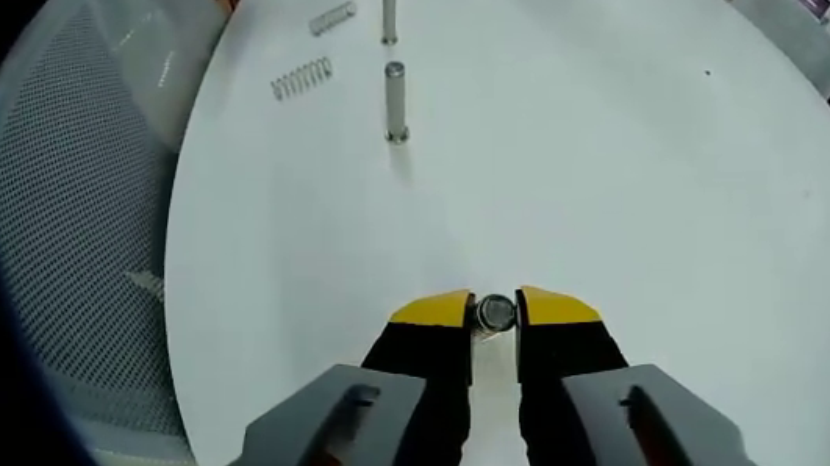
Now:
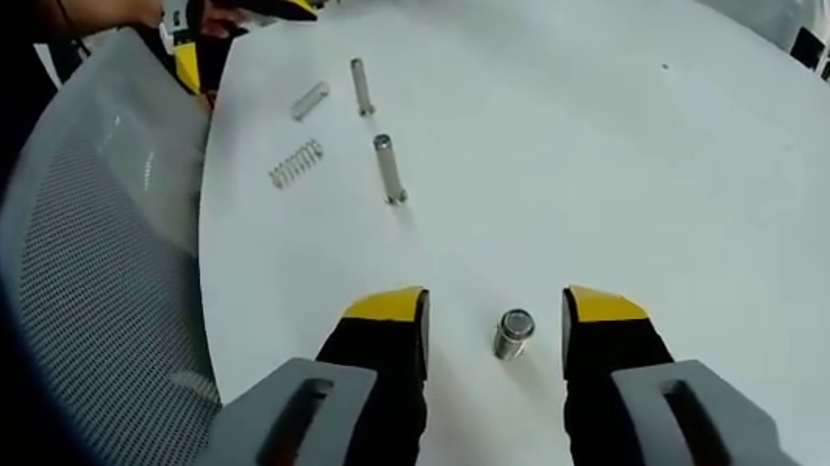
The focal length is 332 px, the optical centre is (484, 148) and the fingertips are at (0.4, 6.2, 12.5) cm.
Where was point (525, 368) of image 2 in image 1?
[491, 358]
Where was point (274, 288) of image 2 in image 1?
[247, 205]
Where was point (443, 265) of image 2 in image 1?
[430, 219]
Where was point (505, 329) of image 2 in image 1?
[482, 316]
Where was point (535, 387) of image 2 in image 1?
[500, 380]
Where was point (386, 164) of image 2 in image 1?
[394, 96]
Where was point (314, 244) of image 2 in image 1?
[299, 167]
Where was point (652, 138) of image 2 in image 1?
[680, 141]
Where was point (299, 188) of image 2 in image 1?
[299, 104]
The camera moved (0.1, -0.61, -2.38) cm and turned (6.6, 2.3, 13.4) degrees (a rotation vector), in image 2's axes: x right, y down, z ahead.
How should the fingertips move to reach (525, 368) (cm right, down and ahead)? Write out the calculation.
Same point in image 1: (491, 358)
Lens distortion: too large to triangulate
Depth ≈ 15.4 cm
Right of the camera ≈ 2.3 cm
Down from the camera ≈ 12.2 cm
Offset = (right, down, depth) - fingertips = (2.3, 12.2, 15.4) - (0.4, 6.2, 12.5) = (1.9, 6.0, 2.9) cm
Is that point where the fingertips would close? no
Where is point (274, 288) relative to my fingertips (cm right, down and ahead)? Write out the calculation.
Same point in image 1: (247, 205)
Lens distortion: large, but it has little effect on this depth
Corrected for the turn = (247, 205) rotated by (-6.6, -2.3, -13.4) degrees = (243, 307)
Parallax in x = 243 - 274 = -31 px
Pixels from centre = 243 - 484 = -241 px
Depth = (focal length * move right - pixels from centre * move ahead) / parallax = (332 * 0.1 - (-241) * (-2.38)) / (-31) = (33.2 - 573.58) / (-31) = -540.38 / (-31) = 17.4 cm
Right of the camera ≈ -14.0 cm
Down from the camera ≈ 9.3 cm
Offset = (right, down, depth) - fingertips = (-14.0, 9.3, 17.4) - (0.4, 6.2, 12.5) = (-14.4, 3.1, 4.9) cm
Is that point where the fingertips would close? no
